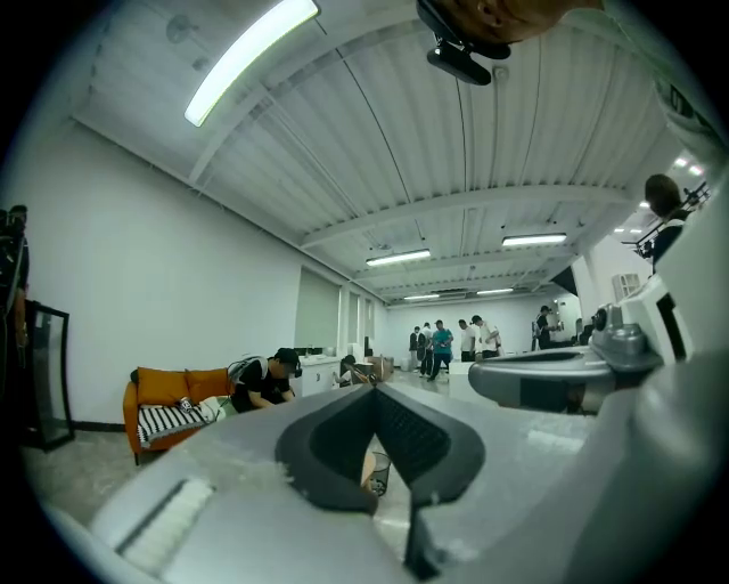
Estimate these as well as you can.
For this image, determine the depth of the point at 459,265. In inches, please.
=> approx. 126.0 inches
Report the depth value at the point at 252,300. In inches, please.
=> approx. 81.0 inches
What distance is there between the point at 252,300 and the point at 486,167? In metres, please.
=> approx. 3.242 metres
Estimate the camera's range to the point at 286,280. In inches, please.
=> approx. 103.1 inches
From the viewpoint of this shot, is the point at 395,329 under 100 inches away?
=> no
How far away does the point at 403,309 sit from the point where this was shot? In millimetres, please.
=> approx. 5469 millimetres
